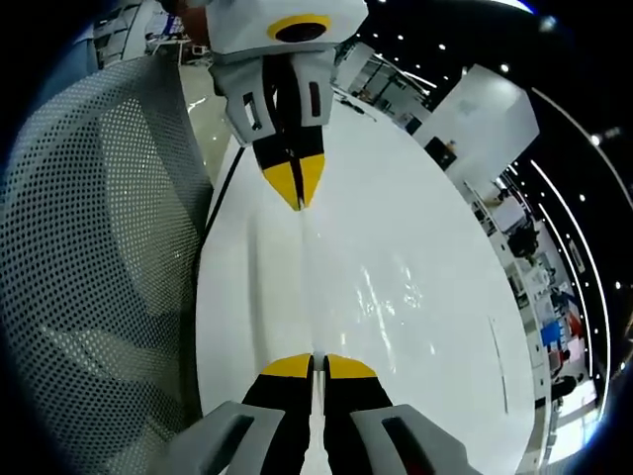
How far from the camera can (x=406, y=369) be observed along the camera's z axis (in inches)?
7.65

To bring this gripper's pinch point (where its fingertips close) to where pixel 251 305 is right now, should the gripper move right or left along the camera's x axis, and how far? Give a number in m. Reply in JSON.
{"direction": "left", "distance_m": 0.067}

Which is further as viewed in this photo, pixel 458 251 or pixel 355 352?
pixel 458 251

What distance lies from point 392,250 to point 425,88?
5.394m

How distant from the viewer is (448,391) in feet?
0.658

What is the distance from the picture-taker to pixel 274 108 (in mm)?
119

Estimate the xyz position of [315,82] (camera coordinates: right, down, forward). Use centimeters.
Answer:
(-0.2, -11.0, 10.4)

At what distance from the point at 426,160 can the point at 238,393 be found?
1263 mm

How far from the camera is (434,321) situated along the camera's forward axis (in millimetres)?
262

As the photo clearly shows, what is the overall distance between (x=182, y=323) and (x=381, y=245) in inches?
10.45

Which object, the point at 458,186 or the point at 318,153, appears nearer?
the point at 318,153

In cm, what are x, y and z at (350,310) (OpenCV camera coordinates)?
(3.4, 6.2, 20.7)

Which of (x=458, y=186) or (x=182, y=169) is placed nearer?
(x=182, y=169)

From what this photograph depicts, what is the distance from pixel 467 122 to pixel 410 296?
269.9cm

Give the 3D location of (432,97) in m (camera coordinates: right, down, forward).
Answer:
(1.610, -2.140, 1.999)

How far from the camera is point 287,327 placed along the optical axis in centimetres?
16.7

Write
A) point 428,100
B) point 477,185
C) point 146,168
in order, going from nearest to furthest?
point 146,168 → point 477,185 → point 428,100

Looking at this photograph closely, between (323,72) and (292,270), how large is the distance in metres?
0.173

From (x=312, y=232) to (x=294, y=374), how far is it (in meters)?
0.180

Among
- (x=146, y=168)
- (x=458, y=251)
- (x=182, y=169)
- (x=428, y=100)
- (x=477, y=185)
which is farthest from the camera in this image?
(x=428, y=100)

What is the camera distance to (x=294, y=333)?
0.546 ft

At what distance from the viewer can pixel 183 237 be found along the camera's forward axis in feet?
0.552

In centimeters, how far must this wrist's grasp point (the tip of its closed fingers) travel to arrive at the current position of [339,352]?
6.2

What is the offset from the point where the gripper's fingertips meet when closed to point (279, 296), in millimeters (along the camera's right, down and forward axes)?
(-46, -14, 52)

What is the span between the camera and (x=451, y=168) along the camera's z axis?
6.446 feet

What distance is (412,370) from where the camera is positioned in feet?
0.648

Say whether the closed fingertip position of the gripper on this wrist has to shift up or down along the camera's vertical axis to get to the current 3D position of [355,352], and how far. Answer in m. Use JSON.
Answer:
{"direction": "down", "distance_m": 0.044}
